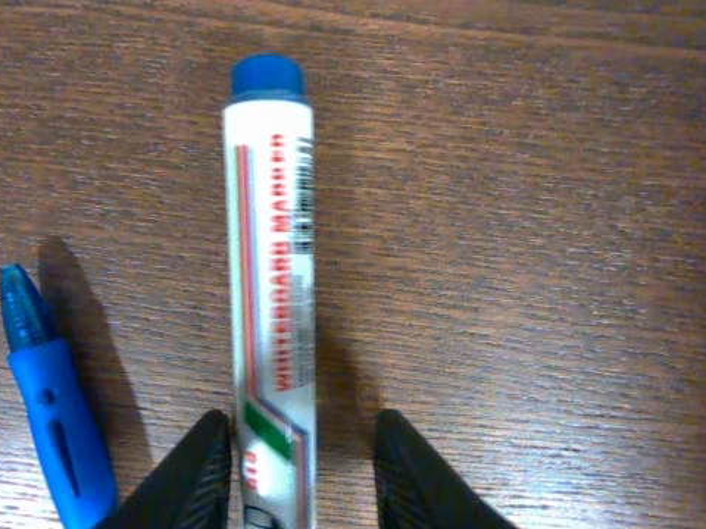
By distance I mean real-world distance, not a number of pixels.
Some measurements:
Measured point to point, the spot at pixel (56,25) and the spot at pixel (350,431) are 10 centimeters apart.
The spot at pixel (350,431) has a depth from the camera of 10 centimeters.
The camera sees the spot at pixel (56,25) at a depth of 9 centimeters.
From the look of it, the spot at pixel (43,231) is 10 centimeters from the camera.
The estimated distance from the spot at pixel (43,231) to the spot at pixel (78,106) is 3 centimeters.
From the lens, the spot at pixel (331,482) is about 10 centimeters away.
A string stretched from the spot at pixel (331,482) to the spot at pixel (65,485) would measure 5 centimeters.
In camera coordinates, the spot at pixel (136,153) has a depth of 10 centimeters.
